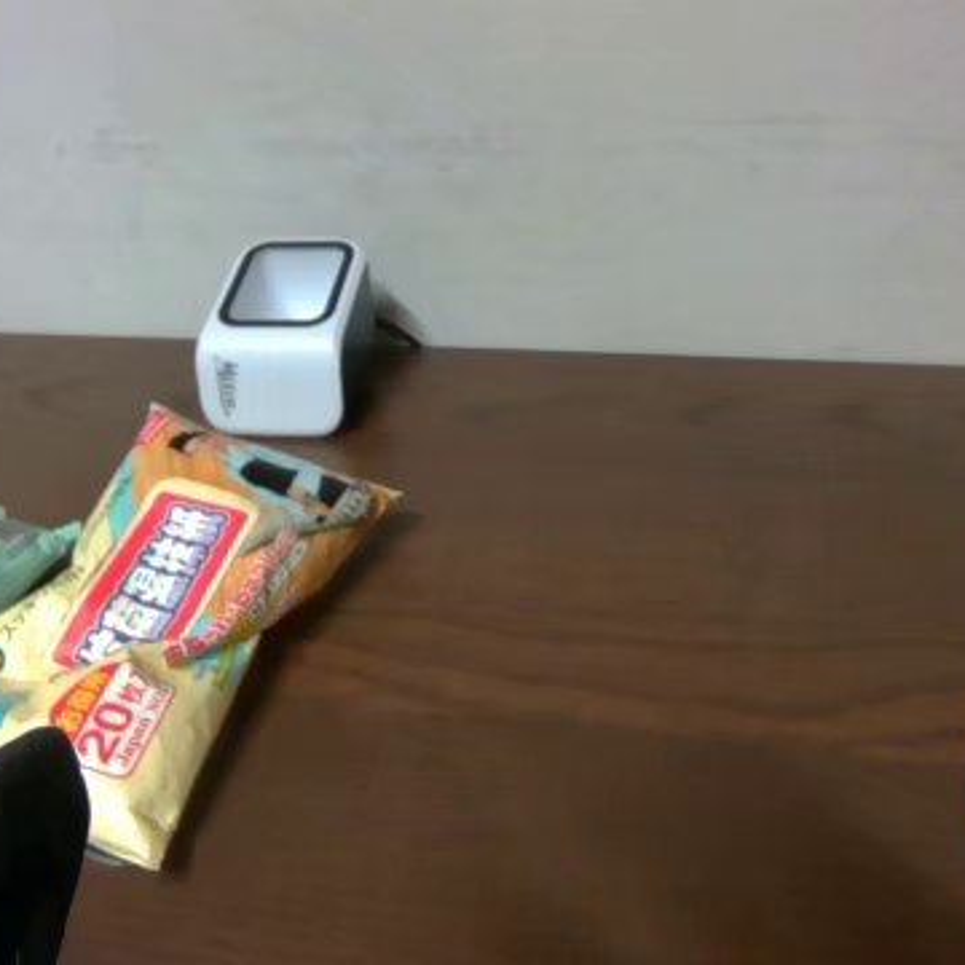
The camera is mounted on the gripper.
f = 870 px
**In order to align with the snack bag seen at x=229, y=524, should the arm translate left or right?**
My answer: left.

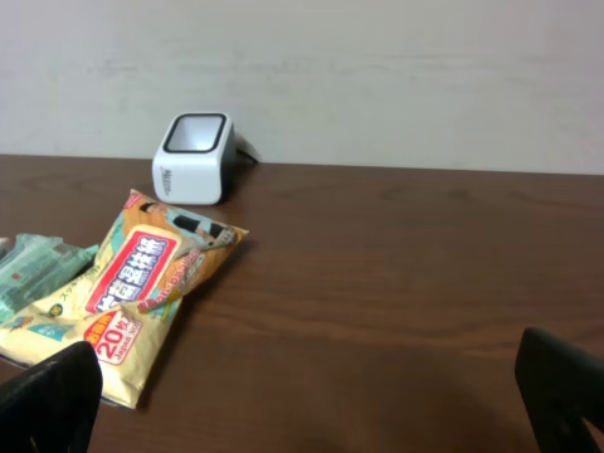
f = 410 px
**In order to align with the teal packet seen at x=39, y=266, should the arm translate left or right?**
My answer: left.

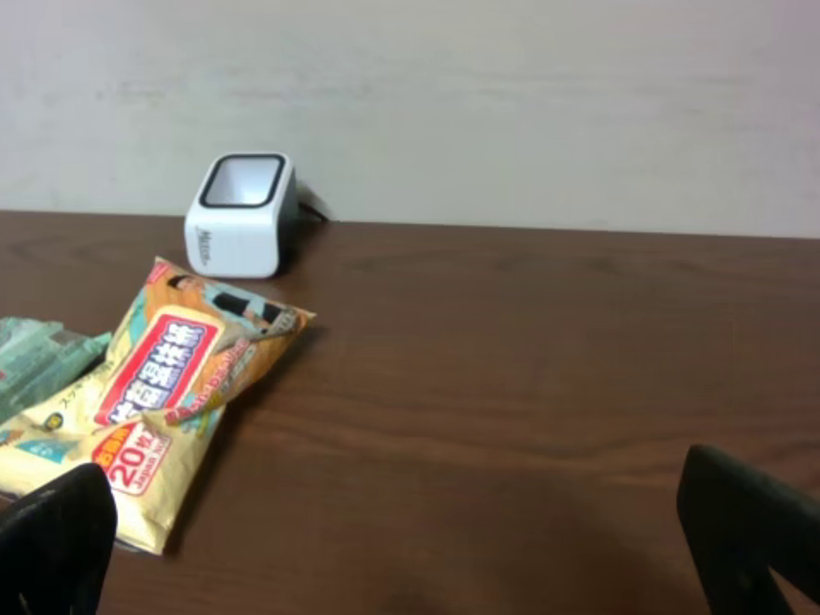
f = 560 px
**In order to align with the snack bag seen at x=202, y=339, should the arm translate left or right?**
My answer: left.

